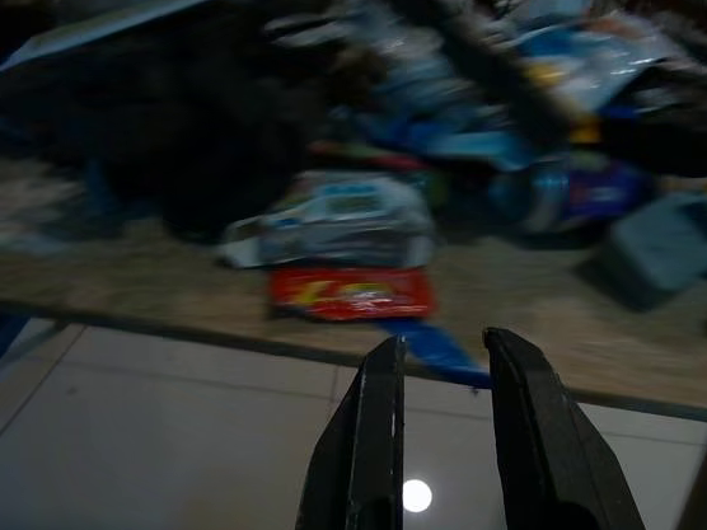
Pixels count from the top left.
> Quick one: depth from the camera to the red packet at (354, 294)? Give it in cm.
about 23.5 cm
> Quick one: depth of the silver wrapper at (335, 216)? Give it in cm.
about 25.2 cm
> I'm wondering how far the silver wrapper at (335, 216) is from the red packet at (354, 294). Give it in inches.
about 1.7 in
